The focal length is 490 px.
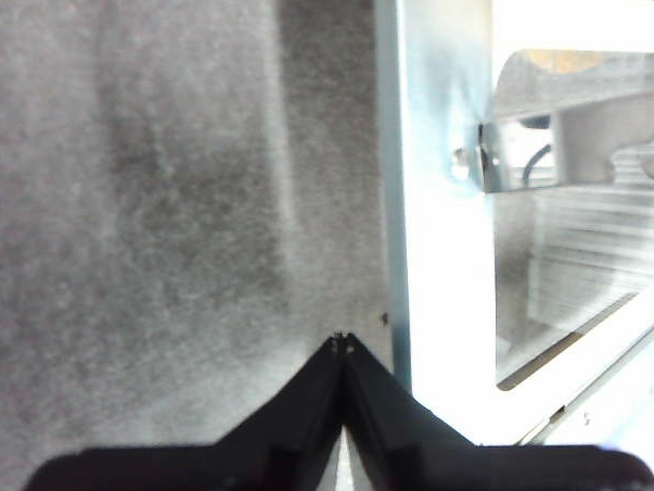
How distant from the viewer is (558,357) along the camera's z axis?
0.195 meters

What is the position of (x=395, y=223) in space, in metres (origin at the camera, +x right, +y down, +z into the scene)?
(0.018, -0.006, 0.129)

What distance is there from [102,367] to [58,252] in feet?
0.090

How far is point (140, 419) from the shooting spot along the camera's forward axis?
11.7 centimetres

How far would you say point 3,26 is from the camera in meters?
0.088

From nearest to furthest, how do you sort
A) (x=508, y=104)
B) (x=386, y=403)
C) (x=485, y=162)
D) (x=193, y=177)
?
(x=386, y=403), (x=193, y=177), (x=485, y=162), (x=508, y=104)

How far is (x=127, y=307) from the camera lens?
0.111 m

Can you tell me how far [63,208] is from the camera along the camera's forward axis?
10.0 centimetres

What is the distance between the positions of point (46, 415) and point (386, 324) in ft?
0.323

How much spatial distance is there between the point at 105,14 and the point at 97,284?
0.177 ft

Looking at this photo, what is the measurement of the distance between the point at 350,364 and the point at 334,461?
0.80 inches

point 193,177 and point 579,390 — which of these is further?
point 579,390

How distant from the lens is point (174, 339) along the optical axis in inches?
4.68

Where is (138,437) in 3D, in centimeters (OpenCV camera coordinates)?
(-4.4, 4.5, 11.8)

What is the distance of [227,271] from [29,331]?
4.3cm

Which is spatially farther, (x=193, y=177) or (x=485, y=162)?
(x=485, y=162)

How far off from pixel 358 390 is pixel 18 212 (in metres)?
0.073

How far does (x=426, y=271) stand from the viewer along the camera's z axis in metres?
0.131

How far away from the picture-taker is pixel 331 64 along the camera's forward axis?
13.4cm

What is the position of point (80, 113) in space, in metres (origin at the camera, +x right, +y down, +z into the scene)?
(-0.048, -0.026, 0.099)

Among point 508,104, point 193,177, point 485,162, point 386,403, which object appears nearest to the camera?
point 386,403

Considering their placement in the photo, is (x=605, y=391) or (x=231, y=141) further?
(x=605, y=391)

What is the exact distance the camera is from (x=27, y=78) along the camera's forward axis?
9.2 cm
